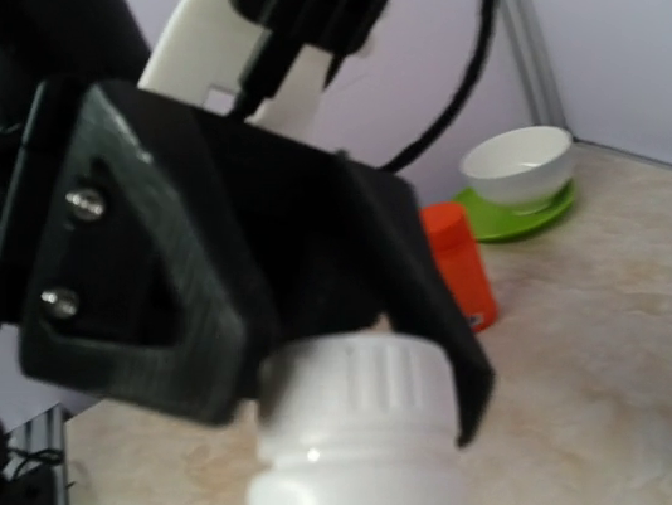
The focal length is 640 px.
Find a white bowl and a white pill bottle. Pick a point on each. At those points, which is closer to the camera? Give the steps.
White bowl: at (540, 150), depth ≈ 70.0 cm
White pill bottle: at (364, 480), depth ≈ 7.6 cm
Compare the depths: 7.6 < 70.0
Closer: white pill bottle
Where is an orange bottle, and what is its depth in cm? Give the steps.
Pixel: (453, 244)
Opposite edges: (439, 204), (481, 329)
Size in pixels = √((481 - 439)² + (329 - 204)²) = 132 px
Actual size ≈ 11.5 cm
Distance from the camera = focal length × actual size / size in pixels = 640 × 11.5 / 132 = 55.8 cm
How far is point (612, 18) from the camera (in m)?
0.680
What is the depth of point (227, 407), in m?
0.081
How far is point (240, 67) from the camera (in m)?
0.166
